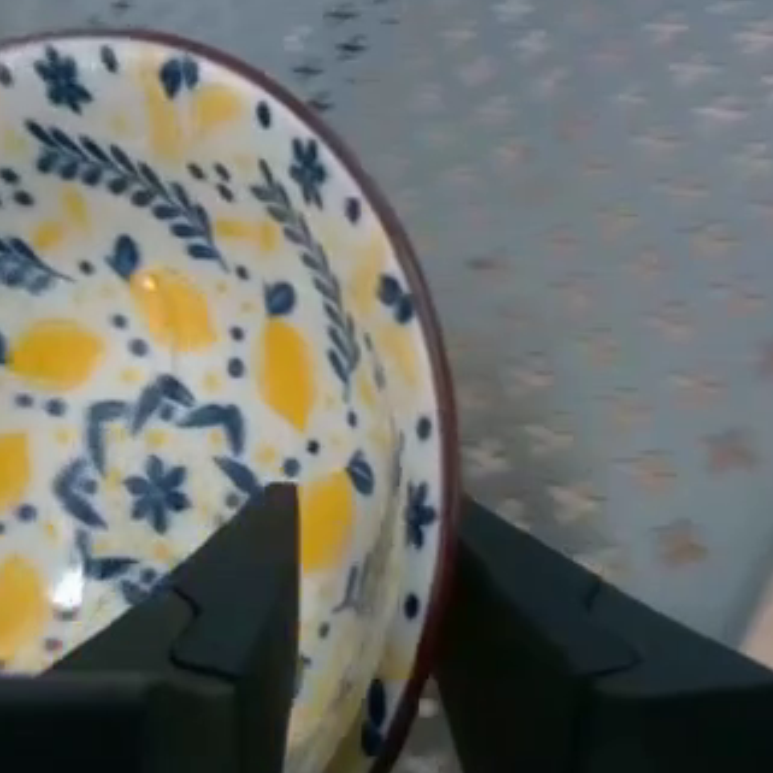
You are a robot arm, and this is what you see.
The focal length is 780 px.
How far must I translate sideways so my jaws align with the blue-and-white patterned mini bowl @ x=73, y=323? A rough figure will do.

6 cm left

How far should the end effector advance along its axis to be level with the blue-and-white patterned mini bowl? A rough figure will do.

8 cm

